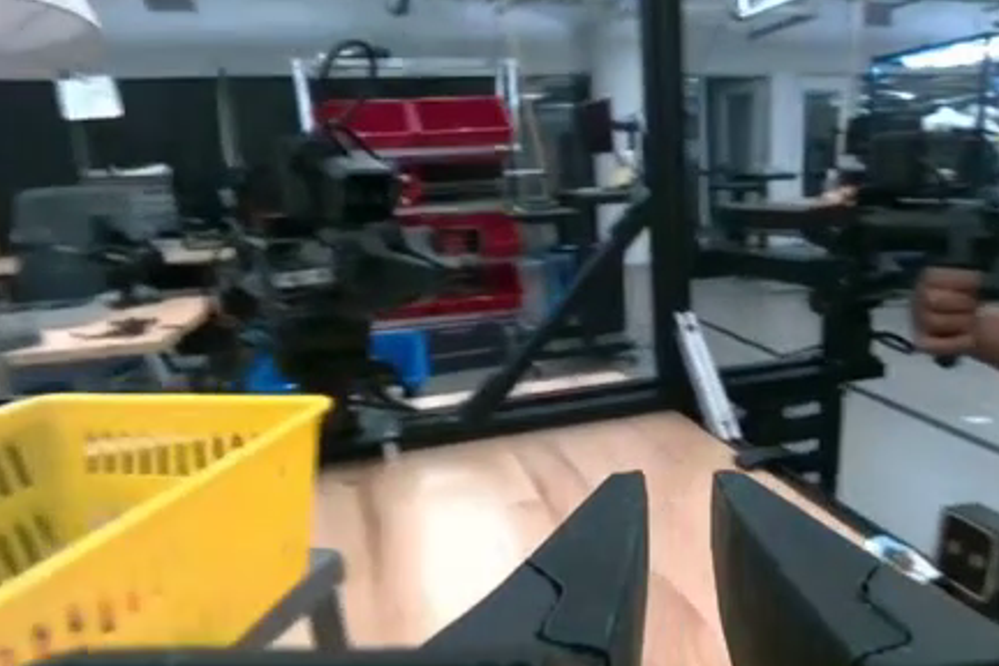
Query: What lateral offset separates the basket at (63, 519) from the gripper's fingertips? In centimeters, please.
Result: Probably 19.5 cm left.
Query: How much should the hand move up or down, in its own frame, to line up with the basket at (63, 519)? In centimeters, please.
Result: Shift 7.4 cm down.
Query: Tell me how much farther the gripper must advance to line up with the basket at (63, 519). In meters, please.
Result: It's 0.121 m.
